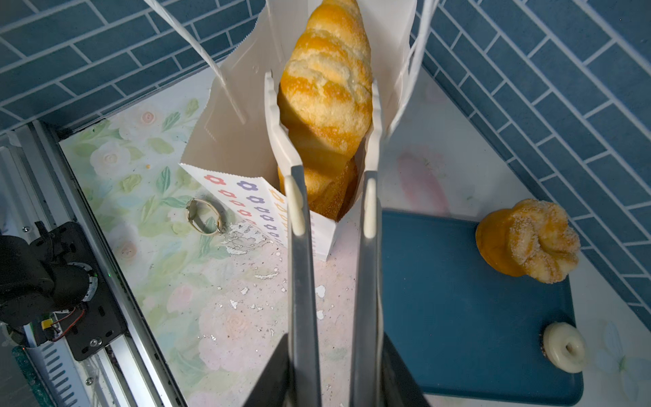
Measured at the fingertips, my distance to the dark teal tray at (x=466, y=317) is 40.1 centimetres.
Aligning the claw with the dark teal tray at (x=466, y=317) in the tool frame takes 23.8 centimetres right and 24.1 centimetres down.
